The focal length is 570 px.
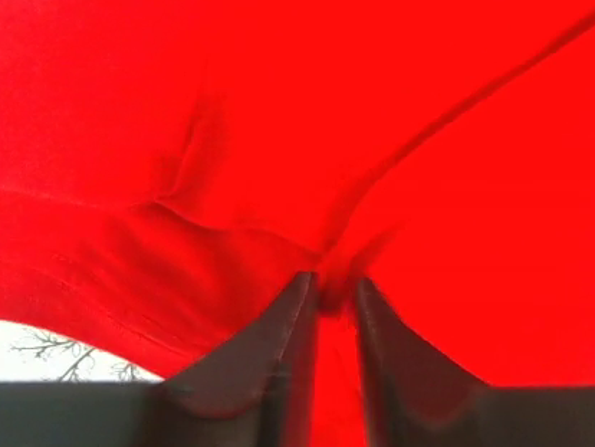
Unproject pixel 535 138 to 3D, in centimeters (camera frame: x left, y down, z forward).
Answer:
(-6.4, -2.3, 14.7)

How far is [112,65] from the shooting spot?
0.471 feet

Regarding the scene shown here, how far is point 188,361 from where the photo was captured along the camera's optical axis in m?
0.185

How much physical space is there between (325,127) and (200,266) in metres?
0.058

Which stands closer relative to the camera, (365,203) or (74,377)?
(365,203)

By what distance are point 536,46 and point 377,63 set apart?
0.042 m

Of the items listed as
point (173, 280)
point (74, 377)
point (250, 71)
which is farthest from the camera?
point (74, 377)

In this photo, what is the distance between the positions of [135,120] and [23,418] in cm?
12.4

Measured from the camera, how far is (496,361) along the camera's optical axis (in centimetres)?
17.9

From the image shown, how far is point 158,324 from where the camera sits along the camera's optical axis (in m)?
0.179

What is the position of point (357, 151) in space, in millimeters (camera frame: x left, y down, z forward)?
(-17, -20, 154)

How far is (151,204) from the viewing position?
0.165 metres

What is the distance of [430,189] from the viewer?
0.500ft

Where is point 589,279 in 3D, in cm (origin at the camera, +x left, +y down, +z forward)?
(-9.0, 1.7, 16.8)

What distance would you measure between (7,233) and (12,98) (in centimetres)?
4.7

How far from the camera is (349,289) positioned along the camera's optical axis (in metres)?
0.166

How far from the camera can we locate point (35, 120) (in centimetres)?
14.8

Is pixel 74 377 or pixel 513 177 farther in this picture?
pixel 74 377

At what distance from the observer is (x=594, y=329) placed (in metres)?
0.173

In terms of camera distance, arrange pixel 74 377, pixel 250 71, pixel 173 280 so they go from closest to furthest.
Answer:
1. pixel 250 71
2. pixel 173 280
3. pixel 74 377

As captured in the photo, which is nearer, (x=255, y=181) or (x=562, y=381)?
(x=255, y=181)

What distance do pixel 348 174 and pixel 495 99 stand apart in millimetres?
44
